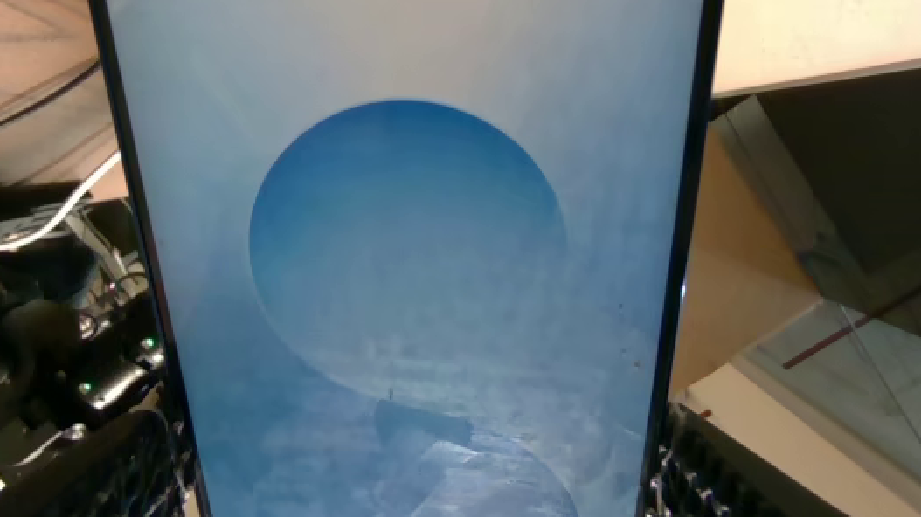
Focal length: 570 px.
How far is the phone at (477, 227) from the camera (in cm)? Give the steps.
Actual span ≈ 7.7 cm
Edge pixels: (140, 227), (689, 227)
Span in the image = 689 - 140 = 549 px
Distance from the camera = focal length * actual span / span in the image = 570 * 7.7 / 549 = 8.0 cm
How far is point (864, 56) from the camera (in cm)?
53.9
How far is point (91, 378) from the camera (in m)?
0.418
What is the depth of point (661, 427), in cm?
8.9
